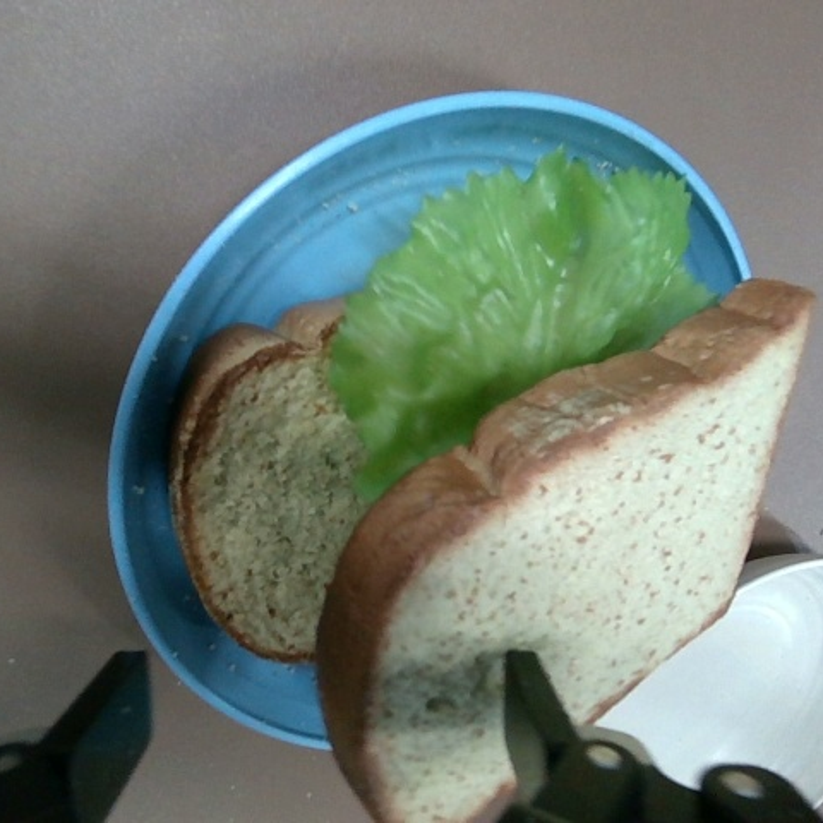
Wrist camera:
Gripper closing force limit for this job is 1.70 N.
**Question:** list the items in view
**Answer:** bread slices, lettuce leaf, blue plate, white dish, black gripper fingers

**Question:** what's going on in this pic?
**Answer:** A black gripper is at a slice of bread that overlaps a blue round plate holding a green lettuce leaf and another piece of bread, with a white dish partly visible at the right.

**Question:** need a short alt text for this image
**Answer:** A gripper at a slice of bread over a blue plate with lettuce and more bread.

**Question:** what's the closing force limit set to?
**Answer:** The closing force limit is 1.70 N.

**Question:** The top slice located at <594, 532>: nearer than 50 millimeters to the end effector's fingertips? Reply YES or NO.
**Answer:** NO

